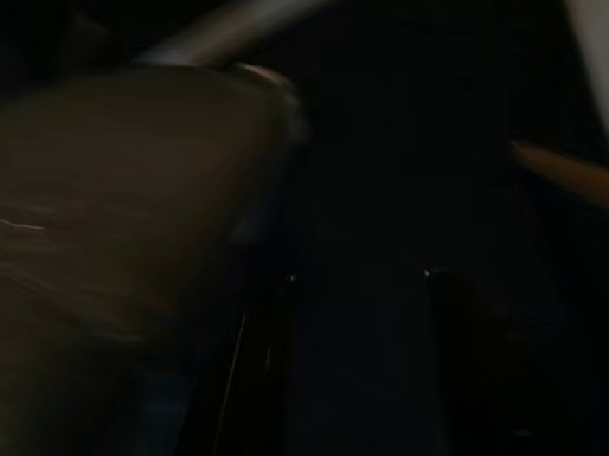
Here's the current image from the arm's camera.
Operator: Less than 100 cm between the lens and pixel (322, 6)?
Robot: yes
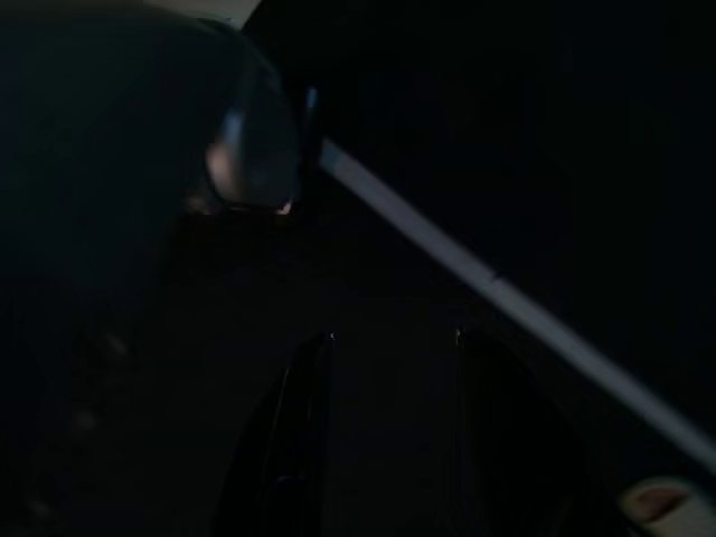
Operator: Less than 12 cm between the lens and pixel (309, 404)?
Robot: yes
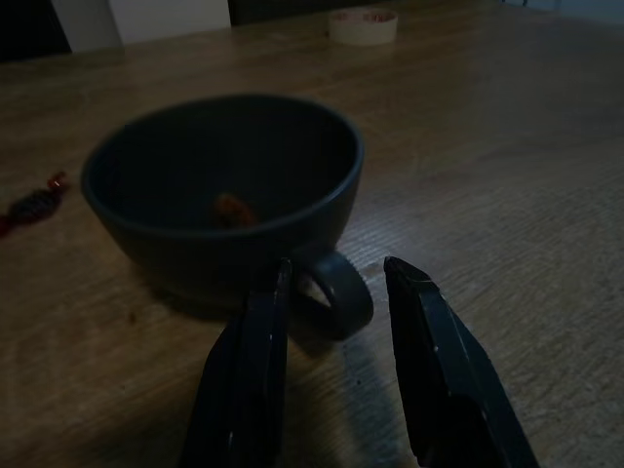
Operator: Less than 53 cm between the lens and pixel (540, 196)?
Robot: yes
